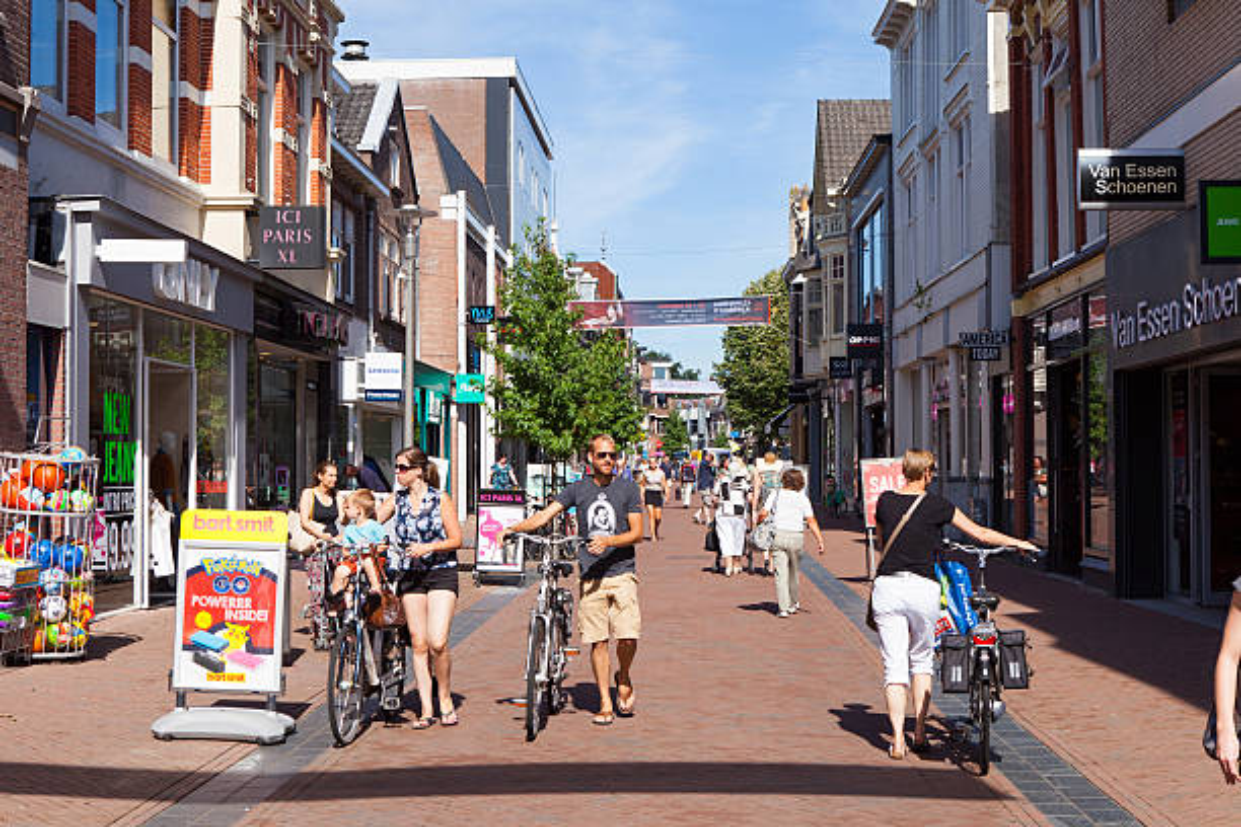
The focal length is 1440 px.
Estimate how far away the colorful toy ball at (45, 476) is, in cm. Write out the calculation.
Opposite edges: (21, 476), (65, 476)
True size: about 33.9 cm
Size in the image = 65 - 21 = 44 px
Depth = focal length * true size / size in the image = 1440 * 33.9 / 44 = 1109.5 cm
